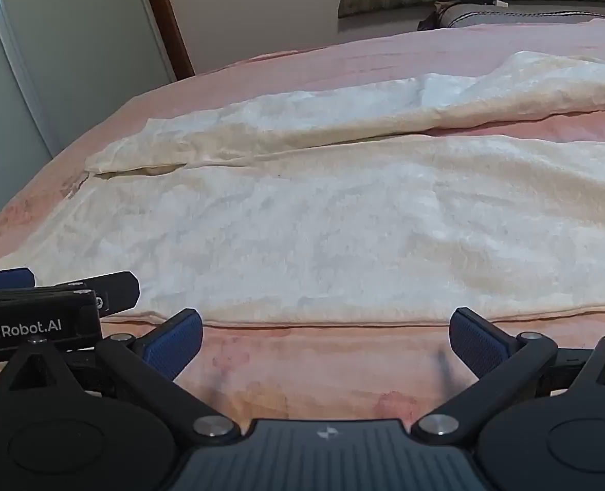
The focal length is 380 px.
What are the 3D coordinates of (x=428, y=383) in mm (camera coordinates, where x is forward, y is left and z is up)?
(146, -51, -58)

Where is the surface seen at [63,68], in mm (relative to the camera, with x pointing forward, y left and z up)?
(941, 765, 537)

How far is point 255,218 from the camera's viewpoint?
27.0cm

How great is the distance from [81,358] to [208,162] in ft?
1.004

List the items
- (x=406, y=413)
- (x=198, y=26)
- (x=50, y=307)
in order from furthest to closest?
(x=198, y=26) > (x=406, y=413) > (x=50, y=307)

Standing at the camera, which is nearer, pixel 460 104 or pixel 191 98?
pixel 460 104

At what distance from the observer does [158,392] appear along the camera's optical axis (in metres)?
0.064

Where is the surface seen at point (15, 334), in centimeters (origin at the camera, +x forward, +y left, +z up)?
(10.6, 10.3, -3.3)

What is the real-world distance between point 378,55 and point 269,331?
59.3cm

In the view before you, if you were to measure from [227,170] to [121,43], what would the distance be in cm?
126.6

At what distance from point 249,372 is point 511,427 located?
0.474ft

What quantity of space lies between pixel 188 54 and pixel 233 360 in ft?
5.579

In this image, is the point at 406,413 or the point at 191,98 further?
the point at 191,98

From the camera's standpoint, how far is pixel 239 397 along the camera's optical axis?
0.167 metres

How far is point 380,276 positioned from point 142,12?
1642mm

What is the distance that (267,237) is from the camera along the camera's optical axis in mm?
250

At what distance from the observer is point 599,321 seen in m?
0.136

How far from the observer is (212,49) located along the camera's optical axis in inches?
59.31

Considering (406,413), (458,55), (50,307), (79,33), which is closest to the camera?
(50,307)

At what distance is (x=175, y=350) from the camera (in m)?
0.107

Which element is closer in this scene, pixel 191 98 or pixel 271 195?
pixel 271 195

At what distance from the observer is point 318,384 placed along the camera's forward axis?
0.162 metres

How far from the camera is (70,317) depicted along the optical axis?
0.123m
